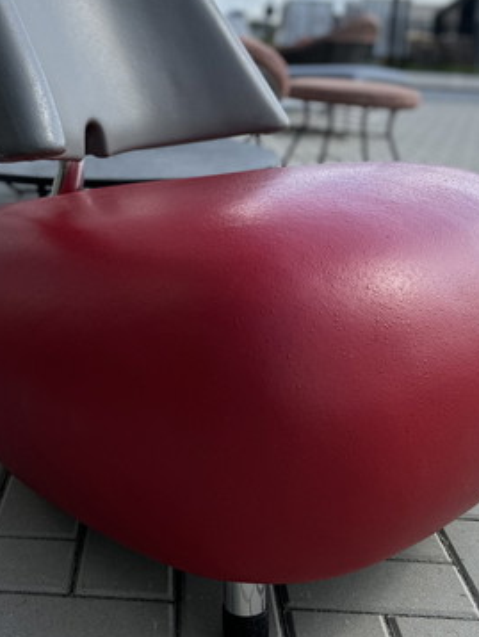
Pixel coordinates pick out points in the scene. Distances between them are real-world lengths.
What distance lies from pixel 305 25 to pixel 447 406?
34.8ft

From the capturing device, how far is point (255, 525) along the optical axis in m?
1.08

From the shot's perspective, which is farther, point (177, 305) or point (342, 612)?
point (342, 612)

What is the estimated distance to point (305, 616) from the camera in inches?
52.4

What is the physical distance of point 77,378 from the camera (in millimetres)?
1126

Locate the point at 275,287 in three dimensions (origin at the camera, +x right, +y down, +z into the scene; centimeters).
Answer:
(4, -3, 105)

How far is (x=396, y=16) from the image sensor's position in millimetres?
14630

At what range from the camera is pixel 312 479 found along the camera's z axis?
106 centimetres

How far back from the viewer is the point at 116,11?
1.86 meters

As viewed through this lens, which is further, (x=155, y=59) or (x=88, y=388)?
(x=155, y=59)

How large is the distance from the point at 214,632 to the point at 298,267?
1.65ft

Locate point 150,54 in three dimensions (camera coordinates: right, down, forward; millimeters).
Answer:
(-176, -524, 1871)

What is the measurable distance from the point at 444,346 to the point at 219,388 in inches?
10.6

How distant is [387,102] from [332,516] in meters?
3.53

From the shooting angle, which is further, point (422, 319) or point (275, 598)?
point (275, 598)

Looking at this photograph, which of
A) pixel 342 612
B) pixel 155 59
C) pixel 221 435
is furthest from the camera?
pixel 155 59

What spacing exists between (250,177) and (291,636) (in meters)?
0.66

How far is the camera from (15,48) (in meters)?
1.30

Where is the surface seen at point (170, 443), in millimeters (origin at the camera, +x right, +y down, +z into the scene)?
(-76, 135, 1071)

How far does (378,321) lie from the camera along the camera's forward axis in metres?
1.07

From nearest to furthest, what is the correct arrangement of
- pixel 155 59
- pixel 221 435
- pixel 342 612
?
pixel 221 435, pixel 342 612, pixel 155 59

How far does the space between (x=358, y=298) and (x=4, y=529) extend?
2.32 feet

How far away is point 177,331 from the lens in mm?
1048
